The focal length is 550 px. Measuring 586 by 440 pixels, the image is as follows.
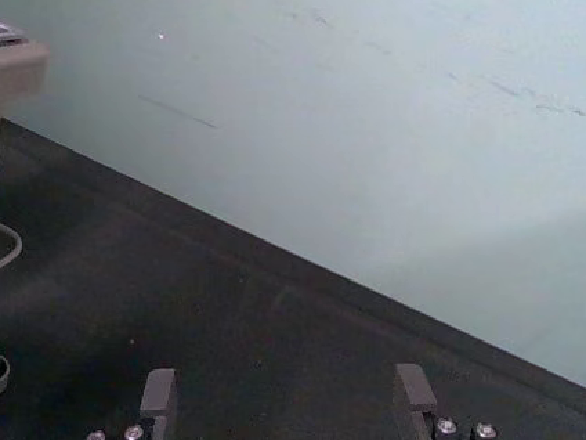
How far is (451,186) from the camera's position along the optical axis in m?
0.709

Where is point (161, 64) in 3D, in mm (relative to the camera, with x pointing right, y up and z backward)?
(-182, 215, -728)

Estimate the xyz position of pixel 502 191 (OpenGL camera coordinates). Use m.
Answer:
(0.259, 0.036, -0.697)

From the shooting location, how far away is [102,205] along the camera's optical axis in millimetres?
401

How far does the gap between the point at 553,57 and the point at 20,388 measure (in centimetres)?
61.7

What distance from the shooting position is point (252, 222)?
801 mm

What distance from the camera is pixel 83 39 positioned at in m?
0.738

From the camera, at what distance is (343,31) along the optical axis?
658 mm

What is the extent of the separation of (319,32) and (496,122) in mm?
239

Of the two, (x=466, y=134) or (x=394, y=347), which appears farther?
(x=466, y=134)

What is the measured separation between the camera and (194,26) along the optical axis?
69.6cm

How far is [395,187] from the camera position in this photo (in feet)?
2.385

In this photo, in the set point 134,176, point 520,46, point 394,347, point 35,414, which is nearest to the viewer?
point 35,414

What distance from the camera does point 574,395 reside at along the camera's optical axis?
15.89 inches

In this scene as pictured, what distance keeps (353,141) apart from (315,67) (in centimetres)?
10.8

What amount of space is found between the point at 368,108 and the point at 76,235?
1.433ft

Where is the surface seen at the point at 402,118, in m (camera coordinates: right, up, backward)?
(0.137, 0.128, -0.687)

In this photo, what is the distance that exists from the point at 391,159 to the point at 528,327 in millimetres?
298

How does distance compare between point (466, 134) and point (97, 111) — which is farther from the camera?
point (97, 111)

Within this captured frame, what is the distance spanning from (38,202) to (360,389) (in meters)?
0.252

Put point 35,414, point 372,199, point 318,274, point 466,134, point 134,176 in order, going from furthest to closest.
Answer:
point 134,176 > point 372,199 > point 466,134 > point 318,274 > point 35,414

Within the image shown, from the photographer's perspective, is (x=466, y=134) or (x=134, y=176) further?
(x=134, y=176)

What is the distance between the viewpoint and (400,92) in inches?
26.49
